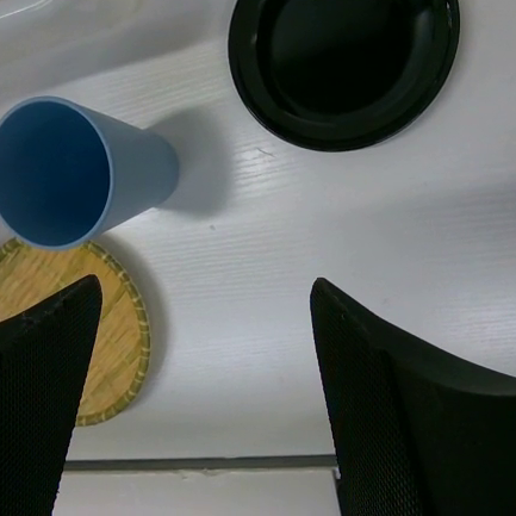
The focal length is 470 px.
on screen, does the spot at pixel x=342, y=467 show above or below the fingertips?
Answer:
below
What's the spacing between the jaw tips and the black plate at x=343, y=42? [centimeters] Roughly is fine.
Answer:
24 centimetres
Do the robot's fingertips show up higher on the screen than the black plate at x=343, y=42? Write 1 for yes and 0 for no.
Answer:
0
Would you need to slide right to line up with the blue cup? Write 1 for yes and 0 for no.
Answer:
0
